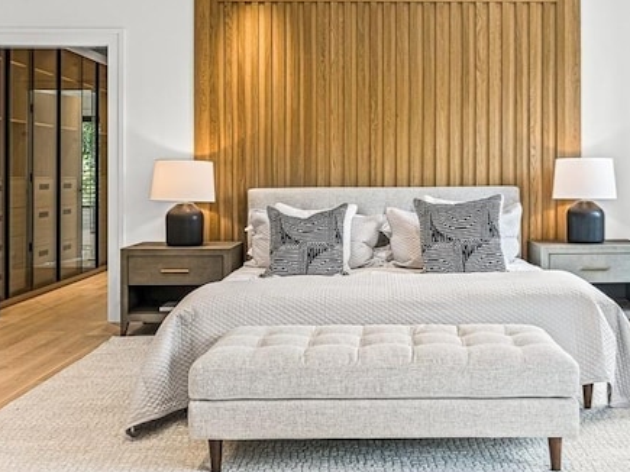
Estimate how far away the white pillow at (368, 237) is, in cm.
496.9
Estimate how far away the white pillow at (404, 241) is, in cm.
487.5
